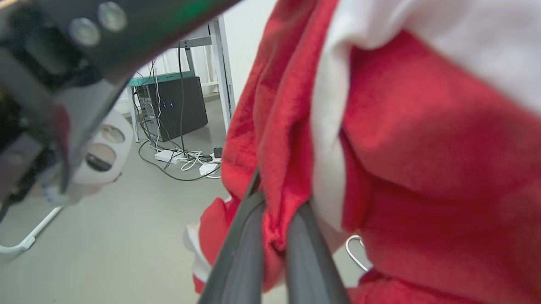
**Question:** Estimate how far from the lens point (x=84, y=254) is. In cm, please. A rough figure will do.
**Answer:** I'd say 81 cm.

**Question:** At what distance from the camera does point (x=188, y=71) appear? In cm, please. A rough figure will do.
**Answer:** Around 204 cm.

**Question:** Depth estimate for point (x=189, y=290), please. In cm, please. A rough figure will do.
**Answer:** 64 cm, roughly.

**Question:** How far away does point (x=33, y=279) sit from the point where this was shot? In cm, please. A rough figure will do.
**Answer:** It's roughly 72 cm from the lens.

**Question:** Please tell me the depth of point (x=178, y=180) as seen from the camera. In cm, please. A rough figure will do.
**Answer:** It's about 126 cm away.

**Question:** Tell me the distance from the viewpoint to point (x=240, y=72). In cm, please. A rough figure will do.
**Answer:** It's about 79 cm away.

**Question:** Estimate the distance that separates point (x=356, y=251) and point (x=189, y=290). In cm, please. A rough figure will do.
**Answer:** approx 52 cm

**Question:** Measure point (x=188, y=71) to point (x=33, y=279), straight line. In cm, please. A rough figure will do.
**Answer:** Just about 176 cm.

